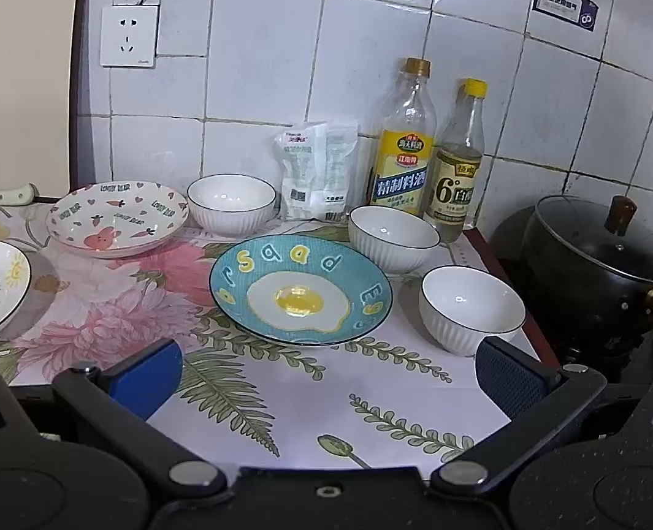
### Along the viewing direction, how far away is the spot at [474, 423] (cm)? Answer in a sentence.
The spot at [474, 423] is at a depth of 39.6 cm.

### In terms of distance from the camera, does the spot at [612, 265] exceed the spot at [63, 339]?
yes

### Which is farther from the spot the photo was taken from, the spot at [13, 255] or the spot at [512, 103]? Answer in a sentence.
Depth comparison of the spot at [13, 255] and the spot at [512, 103]: the farther is the spot at [512, 103].

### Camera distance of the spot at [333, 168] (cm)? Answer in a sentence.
From the look of it, the spot at [333, 168] is 65.0 cm from the camera.

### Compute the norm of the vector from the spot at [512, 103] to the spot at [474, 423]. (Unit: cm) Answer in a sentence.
Taking depth into account, the spot at [512, 103] and the spot at [474, 423] are 49.0 cm apart.

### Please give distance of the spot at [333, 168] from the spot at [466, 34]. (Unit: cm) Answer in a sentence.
The spot at [333, 168] and the spot at [466, 34] are 28.1 cm apart.

